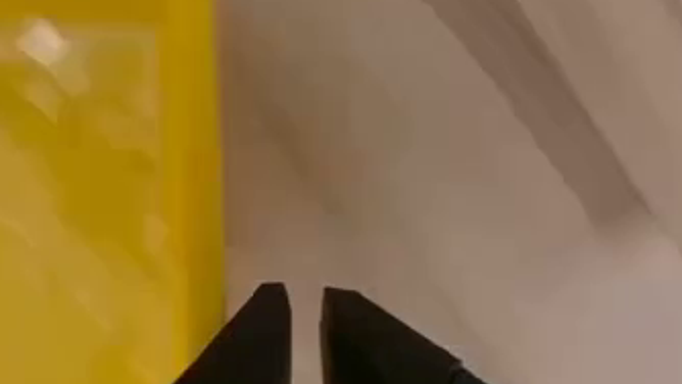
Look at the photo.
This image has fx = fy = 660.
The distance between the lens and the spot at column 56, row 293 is 15.3 cm.
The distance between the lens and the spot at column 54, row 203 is 14.8 cm.
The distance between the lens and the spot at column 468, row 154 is 15.9 cm.
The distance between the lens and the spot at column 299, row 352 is 16.5 cm.
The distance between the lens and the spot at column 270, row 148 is 15.3 cm.
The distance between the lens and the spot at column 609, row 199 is 16.6 cm.
